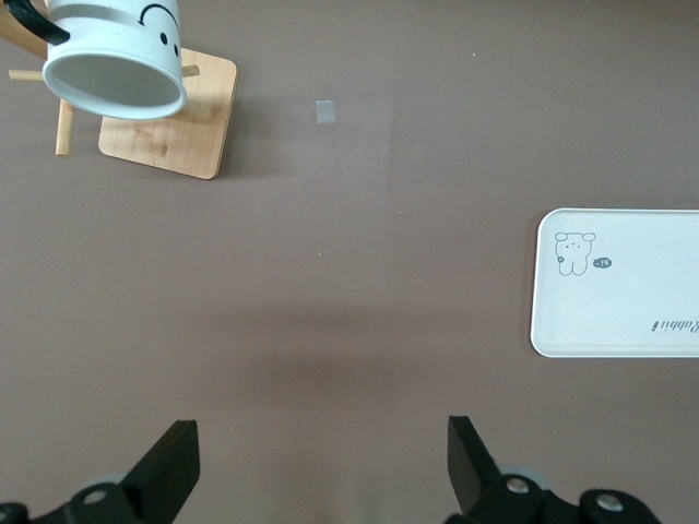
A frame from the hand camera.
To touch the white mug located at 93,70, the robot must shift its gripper 188mm to the left, 198mm up and 173mm forward.
